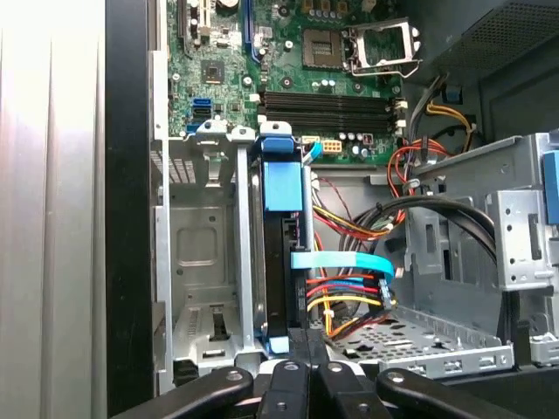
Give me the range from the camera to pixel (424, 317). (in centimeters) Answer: Roughly 28.7 cm
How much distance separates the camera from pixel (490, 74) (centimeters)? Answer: Roughly 38.1 cm
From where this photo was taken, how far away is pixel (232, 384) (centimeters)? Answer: Roughly 10.3 cm
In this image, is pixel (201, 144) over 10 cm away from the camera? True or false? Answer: True
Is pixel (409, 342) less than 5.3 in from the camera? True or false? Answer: False
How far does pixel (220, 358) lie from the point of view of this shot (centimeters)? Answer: Roughly 17.8 cm
